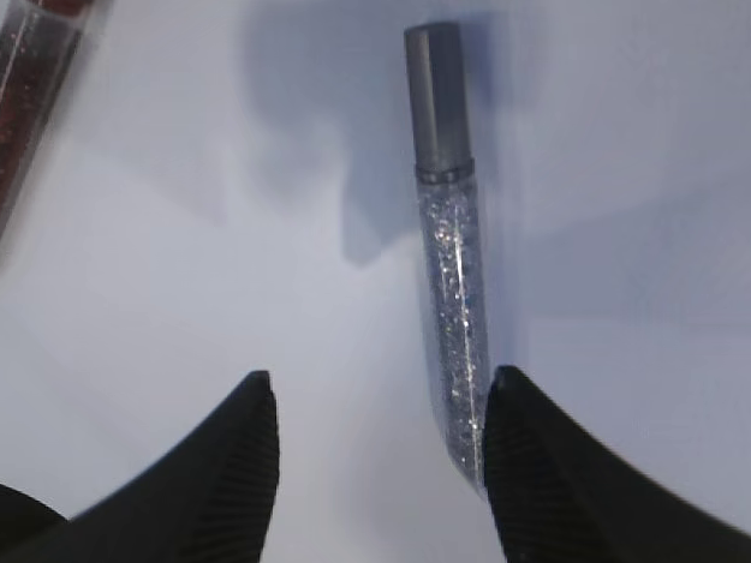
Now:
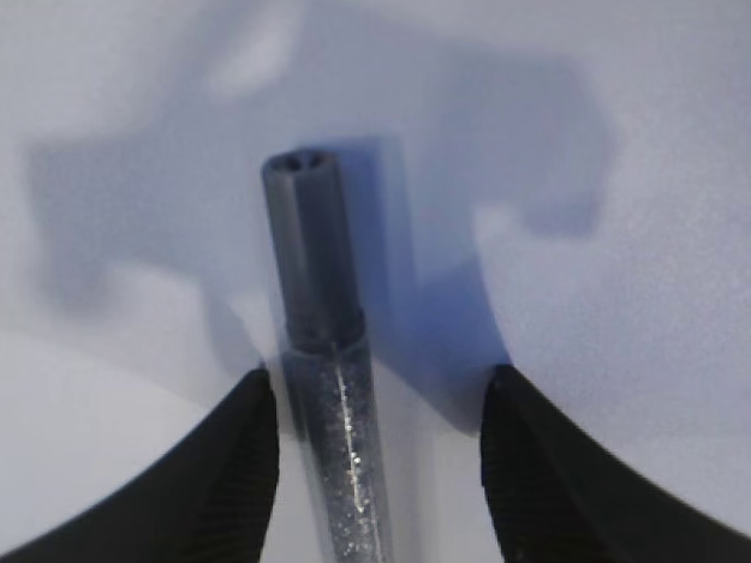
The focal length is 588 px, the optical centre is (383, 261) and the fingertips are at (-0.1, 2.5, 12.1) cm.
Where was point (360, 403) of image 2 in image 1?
[469, 230]
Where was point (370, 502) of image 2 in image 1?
[472, 325]
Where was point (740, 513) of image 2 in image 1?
out of view
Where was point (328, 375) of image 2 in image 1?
[445, 202]
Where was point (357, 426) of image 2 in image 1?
[466, 252]
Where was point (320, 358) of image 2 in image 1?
[439, 188]
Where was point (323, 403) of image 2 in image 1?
[440, 226]
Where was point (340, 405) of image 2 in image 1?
[453, 229]
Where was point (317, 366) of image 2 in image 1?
[437, 195]
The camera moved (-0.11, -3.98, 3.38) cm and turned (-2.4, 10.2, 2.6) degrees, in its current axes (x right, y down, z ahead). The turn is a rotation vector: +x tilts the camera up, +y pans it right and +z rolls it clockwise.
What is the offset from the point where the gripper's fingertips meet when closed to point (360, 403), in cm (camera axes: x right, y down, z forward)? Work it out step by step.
Same point in image 1: (469, 230)
Lens distortion: small
Without the rotation = (469, 230) rotated by (2.4, -10.2, -2.6) degrees = (362, 204)
Shift in y = 204 − 403 = -199 px
Pixels from centre = 204 − 261 = -57 px
Depth = (focal length × move down − pixels from centre × move ahead) / shift = (588 × (-3.98) − (-57) × 3.38) / (-199) = (-2340.24 − (-192.66)) / (-199) = -2147.58 / (-199) = 10.8 cm
Right of the camera = (x − centre x) × depth / focal length = (360 − 383) × 10.8 / 588 = -0.4 cm
Down from the camera = (y − centre y) × depth / focal length = (403 − 261) × 10.8 / 588 = 2.6 cm
From the fingertips = (right, down, depth) − fingertips = (-0.4, 2.6, 10.8) − (-0.1, 2.5, 12.1) = (-0.3, 0.1, -1.3) cm
Between the fingers? yes
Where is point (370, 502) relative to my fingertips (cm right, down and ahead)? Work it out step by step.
Same point in image 1: (472, 325)
Lens distortion: small
Without the rotation = (472, 325) rotated by (2.4, -10.2, -2.6) degrees = (369, 298)
Shift in y = 298 − 502 = -204 px
Pixels from centre = 298 − 261 = 37 px
Depth = (focal length × move down − pixels from centre × move ahead) / shift = (588 × (-3.98) − 37 × 3.38) / (-204) = (-2340.24 − 125.06) / (-204) = -2465.3 / (-204) = 12.1 cm
Right of the camera = (x − centre x) × depth / focal length = (370 − 383) × 12.1 / 588 = -0.3 cm
Down from the camera = (y − centre y) × depth / focal length = (502 − 261) × 12.1 / 588 = 5.0 cm
From the fingertips = (right, down, depth) − fingertips = (-0.3, 5.0, 12.1) − (-0.1, 2.5, 12.1) = (-0.2, 2.5, 0.0) cm
Between the fingers? no
